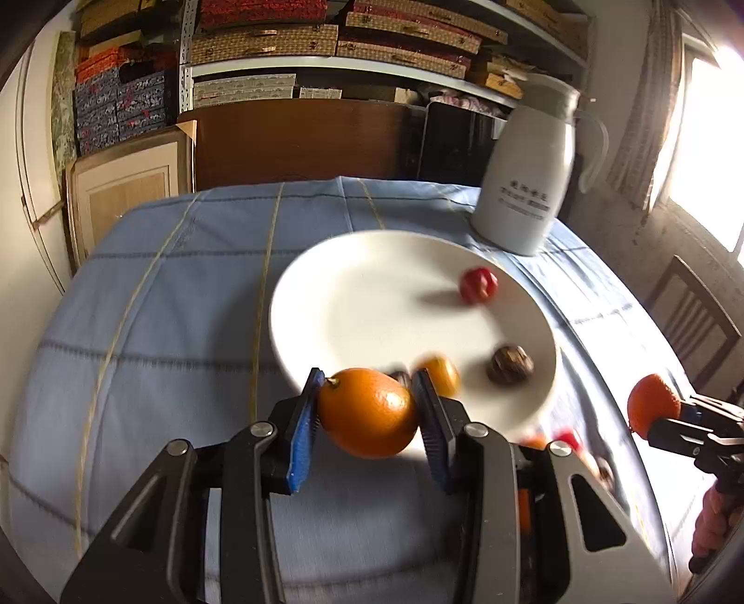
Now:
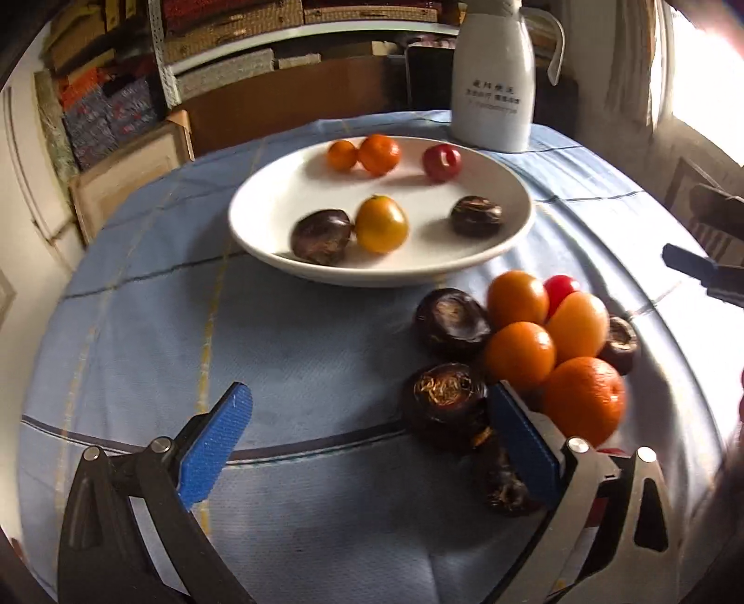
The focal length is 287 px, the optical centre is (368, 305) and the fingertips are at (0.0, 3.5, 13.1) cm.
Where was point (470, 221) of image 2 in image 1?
[507, 376]
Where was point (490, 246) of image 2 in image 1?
[524, 408]
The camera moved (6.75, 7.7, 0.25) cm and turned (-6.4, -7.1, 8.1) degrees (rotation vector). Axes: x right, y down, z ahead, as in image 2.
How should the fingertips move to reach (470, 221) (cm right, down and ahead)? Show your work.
Match in image 1: (507, 376)
Lens distortion: too large to triangulate
Depth by eye: about 19.0 cm
Right of the camera: about 7.4 cm
Down from the camera: about -6.0 cm
From the fingertips = (right, down, depth) - fingertips = (7.4, -6.0, 19.0) - (0.0, 3.5, 13.1) = (7.4, -9.5, 5.9) cm
If I closed now, would that point be between the fingertips? no
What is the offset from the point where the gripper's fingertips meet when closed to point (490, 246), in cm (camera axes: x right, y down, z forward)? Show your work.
Match in image 1: (524, 408)
Lens distortion: too large to triangulate
Depth by eye: about 18.6 cm
Right of the camera: about 8.7 cm
Down from the camera: about -4.2 cm
From the fingertips = (right, down, depth) - fingertips = (8.7, -4.2, 18.6) - (0.0, 3.5, 13.1) = (8.7, -7.7, 5.5) cm
If I closed now, would that point be between the fingertips? no
